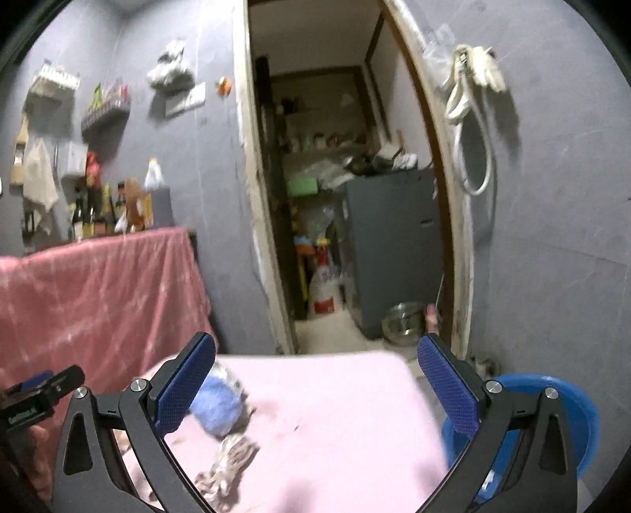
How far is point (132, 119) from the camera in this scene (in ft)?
2.179

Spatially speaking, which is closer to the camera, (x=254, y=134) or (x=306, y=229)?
(x=254, y=134)

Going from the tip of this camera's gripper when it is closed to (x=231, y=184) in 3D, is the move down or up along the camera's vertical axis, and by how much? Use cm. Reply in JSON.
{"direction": "up", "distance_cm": 29.5}

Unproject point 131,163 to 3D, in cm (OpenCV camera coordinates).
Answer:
(-71.7, -39.4, 70.0)

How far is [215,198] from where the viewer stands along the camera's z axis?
0.740 metres

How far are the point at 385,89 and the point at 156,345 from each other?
80.34 inches

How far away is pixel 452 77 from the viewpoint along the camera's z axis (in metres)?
0.528

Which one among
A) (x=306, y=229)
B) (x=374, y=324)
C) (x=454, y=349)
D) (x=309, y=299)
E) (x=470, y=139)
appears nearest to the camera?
(x=470, y=139)

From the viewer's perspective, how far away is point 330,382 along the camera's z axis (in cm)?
30.5

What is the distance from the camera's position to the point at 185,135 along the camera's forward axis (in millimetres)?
693

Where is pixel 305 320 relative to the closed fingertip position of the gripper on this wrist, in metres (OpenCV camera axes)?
(-0.057, 0.363, 1.536)

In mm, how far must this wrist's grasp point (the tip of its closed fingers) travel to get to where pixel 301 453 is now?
165

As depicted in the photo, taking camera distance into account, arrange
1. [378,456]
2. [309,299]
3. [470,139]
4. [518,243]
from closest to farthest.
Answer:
[378,456] < [518,243] < [470,139] < [309,299]

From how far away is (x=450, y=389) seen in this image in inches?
2.85

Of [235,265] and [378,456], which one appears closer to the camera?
[378,456]

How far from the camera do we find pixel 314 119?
1870mm

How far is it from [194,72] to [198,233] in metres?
0.652

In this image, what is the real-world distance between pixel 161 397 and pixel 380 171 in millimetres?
1290

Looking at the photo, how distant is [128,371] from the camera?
332 millimetres

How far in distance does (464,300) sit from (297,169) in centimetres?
160.0

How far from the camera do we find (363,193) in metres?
1.094

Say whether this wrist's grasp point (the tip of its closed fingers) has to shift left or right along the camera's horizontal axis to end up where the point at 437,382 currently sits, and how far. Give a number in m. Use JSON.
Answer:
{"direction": "right", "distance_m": 0.052}

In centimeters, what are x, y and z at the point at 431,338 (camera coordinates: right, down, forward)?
(5.4, 3.4, 9.8)

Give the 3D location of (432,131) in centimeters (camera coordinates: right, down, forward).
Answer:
(46.7, -51.6, 76.8)

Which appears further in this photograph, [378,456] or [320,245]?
[320,245]

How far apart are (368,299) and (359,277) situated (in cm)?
12.9

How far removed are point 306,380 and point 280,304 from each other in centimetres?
51.8
